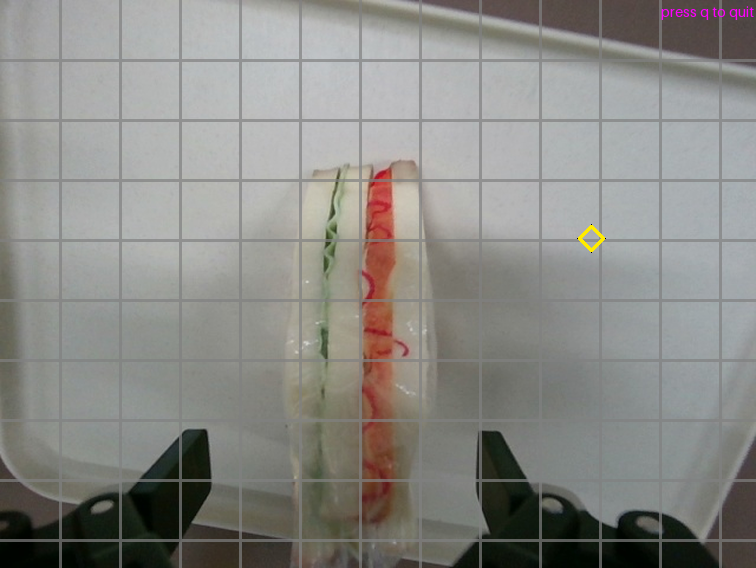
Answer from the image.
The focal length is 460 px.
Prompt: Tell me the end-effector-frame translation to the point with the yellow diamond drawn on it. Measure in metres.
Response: right by 0.109, up by 0.067, forward by 0.058

